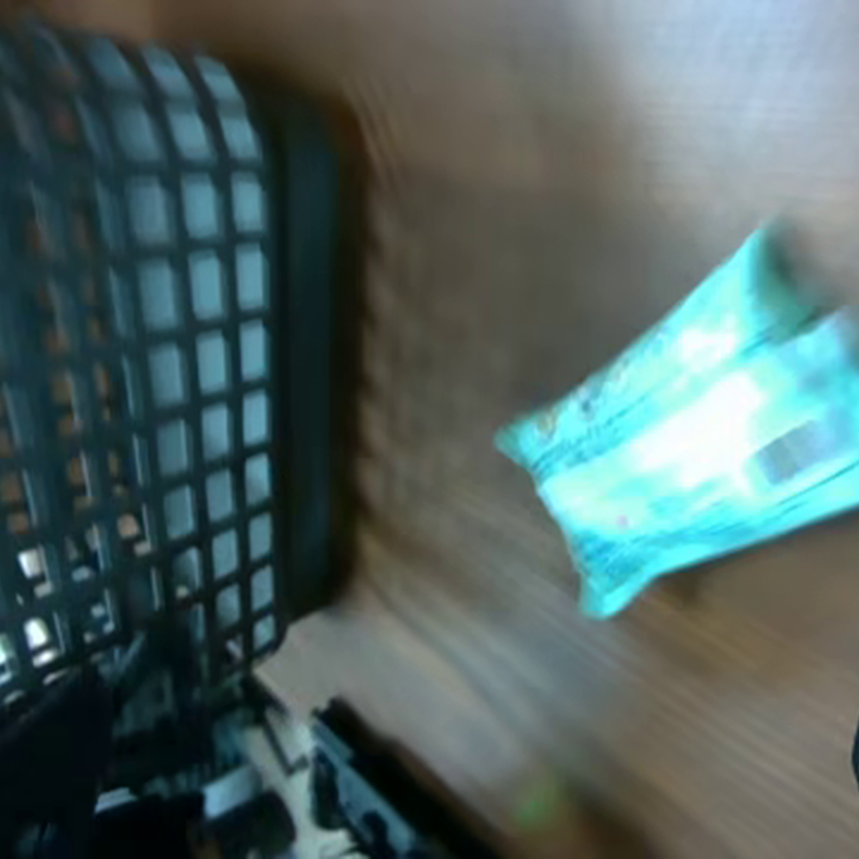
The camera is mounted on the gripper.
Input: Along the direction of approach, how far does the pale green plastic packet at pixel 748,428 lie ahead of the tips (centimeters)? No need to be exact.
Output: 13
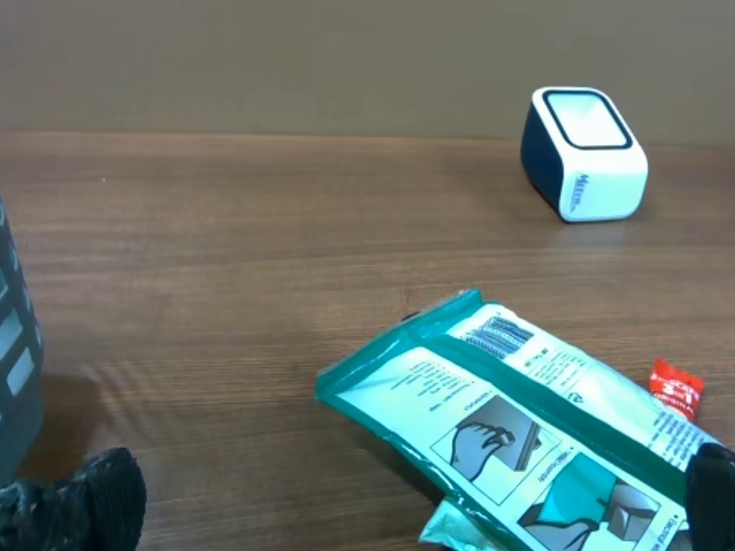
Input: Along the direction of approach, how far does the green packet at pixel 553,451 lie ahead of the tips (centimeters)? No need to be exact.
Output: 11
